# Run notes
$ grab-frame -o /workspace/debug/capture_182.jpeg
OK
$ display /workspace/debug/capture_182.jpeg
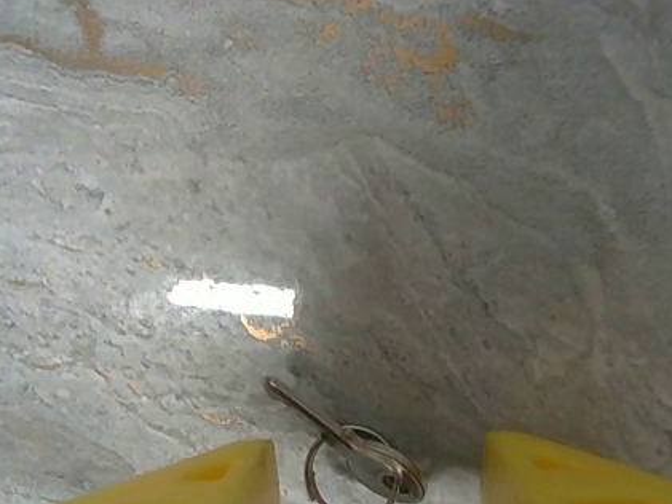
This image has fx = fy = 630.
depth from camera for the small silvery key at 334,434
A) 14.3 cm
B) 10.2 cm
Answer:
B) 10.2 cm
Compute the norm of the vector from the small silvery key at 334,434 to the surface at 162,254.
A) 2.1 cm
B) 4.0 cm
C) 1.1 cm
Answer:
B) 4.0 cm
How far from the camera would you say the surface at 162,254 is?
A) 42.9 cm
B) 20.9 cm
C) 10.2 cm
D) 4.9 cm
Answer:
C) 10.2 cm
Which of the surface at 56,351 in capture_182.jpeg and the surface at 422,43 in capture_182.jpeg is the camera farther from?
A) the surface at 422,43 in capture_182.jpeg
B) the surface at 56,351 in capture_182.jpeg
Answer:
B) the surface at 56,351 in capture_182.jpeg
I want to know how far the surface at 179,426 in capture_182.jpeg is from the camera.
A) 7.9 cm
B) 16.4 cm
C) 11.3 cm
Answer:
C) 11.3 cm
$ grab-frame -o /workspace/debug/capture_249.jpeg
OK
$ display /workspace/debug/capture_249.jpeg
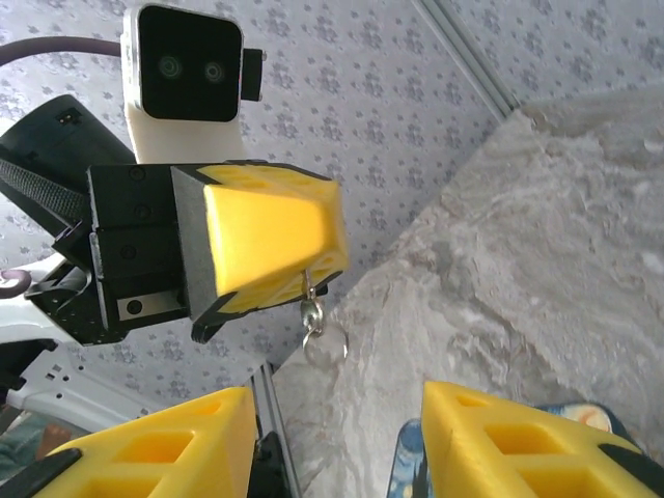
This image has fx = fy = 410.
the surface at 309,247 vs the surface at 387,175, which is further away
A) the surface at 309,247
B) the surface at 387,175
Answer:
B) the surface at 387,175
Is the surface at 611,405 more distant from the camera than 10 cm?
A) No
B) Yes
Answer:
B) Yes
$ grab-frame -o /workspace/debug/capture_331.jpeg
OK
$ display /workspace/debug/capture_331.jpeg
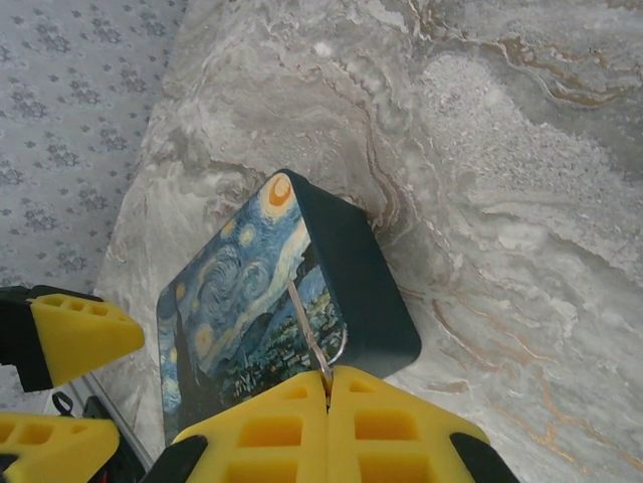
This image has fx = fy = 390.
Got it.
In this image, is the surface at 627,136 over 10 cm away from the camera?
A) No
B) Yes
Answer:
B) Yes
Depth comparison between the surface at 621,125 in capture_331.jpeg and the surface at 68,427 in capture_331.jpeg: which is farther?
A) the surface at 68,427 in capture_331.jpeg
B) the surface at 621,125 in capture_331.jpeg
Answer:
B) the surface at 621,125 in capture_331.jpeg
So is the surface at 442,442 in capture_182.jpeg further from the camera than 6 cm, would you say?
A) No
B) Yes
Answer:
B) Yes
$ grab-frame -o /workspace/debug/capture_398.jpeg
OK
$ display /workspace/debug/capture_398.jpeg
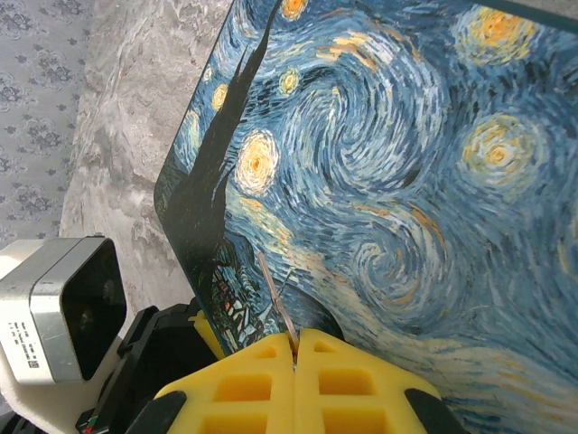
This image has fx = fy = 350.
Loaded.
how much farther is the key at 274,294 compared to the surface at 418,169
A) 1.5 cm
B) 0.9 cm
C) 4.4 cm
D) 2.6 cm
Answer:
D) 2.6 cm
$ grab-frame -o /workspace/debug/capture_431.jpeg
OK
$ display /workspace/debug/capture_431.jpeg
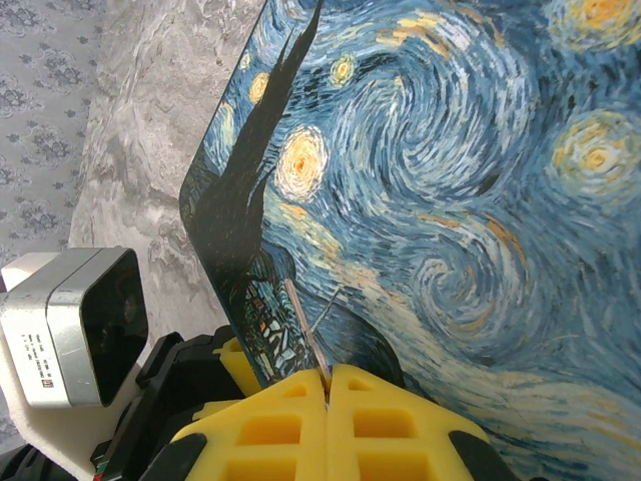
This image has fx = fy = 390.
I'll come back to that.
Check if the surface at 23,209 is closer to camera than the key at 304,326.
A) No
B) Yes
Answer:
A) No
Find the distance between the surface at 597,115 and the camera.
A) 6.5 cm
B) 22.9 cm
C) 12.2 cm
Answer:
A) 6.5 cm
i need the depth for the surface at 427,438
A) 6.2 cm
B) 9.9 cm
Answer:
A) 6.2 cm
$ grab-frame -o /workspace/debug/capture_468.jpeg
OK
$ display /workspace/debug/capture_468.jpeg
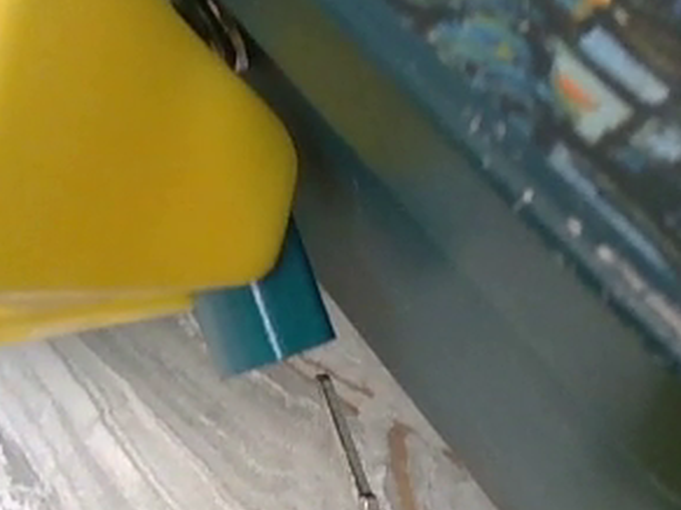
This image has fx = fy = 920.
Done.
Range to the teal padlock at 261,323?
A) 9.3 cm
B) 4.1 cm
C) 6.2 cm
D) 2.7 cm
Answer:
A) 9.3 cm
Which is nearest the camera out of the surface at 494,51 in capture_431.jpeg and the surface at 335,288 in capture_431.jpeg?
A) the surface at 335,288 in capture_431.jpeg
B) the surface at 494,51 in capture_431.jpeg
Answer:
B) the surface at 494,51 in capture_431.jpeg
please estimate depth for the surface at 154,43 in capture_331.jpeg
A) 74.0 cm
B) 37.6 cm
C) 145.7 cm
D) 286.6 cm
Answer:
A) 74.0 cm
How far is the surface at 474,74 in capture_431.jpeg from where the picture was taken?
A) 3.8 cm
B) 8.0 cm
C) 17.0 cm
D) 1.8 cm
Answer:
B) 8.0 cm
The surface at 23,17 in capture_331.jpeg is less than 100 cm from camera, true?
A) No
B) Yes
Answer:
B) Yes
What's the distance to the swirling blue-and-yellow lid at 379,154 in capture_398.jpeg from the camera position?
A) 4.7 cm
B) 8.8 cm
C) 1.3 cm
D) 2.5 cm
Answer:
B) 8.8 cm
